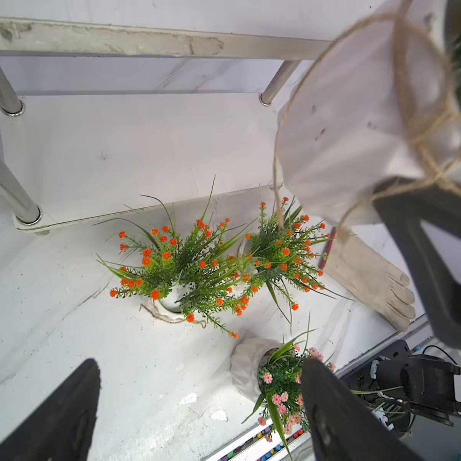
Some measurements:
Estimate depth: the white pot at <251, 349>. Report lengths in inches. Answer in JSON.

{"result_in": 15.9}

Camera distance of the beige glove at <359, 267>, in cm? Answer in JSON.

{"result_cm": 58.4}

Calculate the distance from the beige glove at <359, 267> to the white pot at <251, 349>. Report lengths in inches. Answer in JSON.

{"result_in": 13.4}

